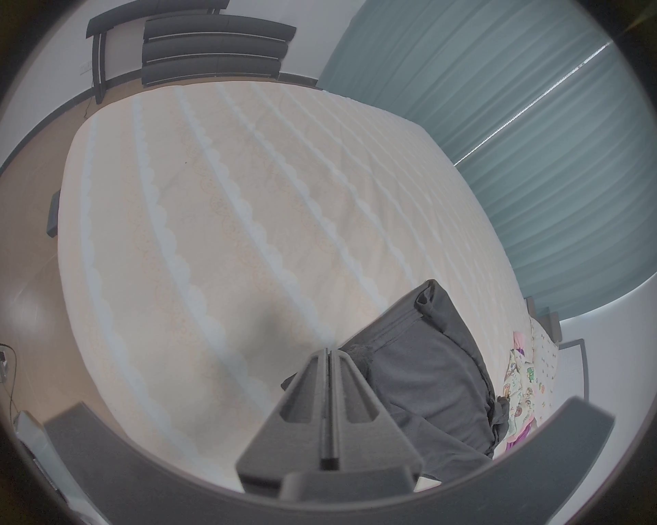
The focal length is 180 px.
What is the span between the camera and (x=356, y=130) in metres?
0.354

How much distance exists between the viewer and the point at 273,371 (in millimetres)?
126

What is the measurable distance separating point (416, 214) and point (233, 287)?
1.082ft

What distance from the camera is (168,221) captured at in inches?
4.87

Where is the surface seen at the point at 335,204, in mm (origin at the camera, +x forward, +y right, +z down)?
(223, 10, -75)

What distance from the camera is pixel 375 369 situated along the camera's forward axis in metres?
0.163

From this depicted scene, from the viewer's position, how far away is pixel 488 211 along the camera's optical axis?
1053 mm

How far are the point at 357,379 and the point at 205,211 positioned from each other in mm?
178

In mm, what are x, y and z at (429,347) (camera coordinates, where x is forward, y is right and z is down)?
(211, 140, 117)

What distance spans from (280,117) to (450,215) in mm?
476

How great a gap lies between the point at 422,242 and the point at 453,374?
0.227m

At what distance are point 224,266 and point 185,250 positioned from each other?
1.44 inches

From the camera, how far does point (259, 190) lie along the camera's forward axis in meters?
0.178

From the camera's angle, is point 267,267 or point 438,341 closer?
point 267,267

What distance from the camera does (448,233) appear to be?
0.371 meters

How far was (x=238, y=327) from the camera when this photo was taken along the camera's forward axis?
0.127m

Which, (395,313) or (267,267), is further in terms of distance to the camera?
(395,313)

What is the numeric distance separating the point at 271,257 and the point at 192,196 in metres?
0.101

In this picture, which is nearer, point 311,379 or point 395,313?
point 311,379

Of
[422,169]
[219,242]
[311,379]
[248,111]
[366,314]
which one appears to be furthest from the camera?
[422,169]

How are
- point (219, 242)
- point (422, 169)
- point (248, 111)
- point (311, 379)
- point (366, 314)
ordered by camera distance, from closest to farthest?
point (311, 379) < point (219, 242) < point (366, 314) < point (248, 111) < point (422, 169)

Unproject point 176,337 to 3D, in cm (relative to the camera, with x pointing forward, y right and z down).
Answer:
(10.1, -11.3, 5.6)

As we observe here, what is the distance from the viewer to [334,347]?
157 mm
